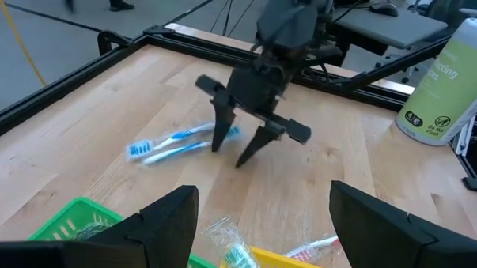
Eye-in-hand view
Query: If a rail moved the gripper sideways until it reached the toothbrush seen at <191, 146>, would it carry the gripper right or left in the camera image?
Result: Left.
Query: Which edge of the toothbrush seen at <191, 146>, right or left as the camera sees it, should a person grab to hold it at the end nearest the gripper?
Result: Right.
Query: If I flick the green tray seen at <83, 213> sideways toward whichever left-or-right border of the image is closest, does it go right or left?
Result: Left.
